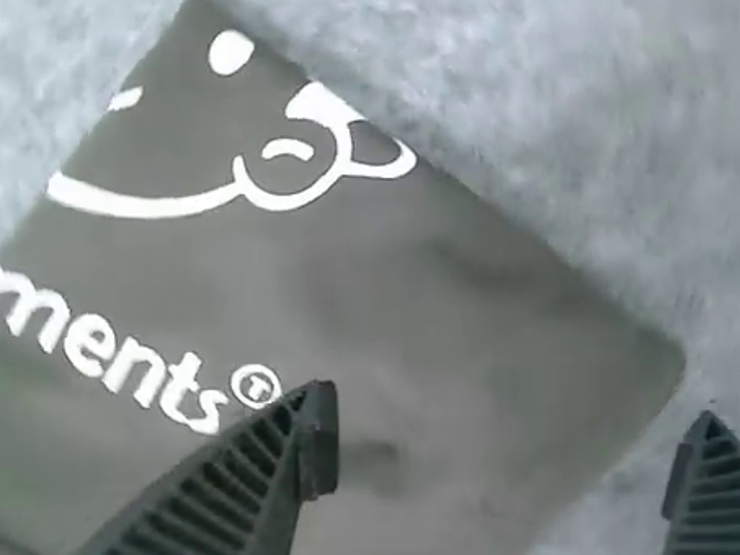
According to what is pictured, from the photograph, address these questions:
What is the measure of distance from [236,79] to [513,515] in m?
0.143

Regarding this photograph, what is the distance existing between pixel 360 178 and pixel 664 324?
0.305 feet

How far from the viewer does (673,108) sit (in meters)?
0.198

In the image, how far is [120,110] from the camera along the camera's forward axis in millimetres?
201

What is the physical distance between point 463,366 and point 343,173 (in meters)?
0.063

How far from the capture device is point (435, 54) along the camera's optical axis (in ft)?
0.652

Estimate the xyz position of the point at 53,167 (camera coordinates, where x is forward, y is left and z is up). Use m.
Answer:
(0.202, 0.085, 0.030)

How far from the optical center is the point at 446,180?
201mm

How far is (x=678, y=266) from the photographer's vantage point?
0.201 meters

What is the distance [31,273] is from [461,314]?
0.118 meters

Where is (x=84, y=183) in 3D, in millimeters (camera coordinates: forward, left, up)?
(202, 77, 25)

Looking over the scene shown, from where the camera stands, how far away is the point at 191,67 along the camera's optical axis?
0.654 ft

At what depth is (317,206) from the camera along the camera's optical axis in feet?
0.661

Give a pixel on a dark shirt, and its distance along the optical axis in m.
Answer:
(345, 368), 0.205 m

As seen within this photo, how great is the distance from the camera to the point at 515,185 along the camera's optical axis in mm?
201
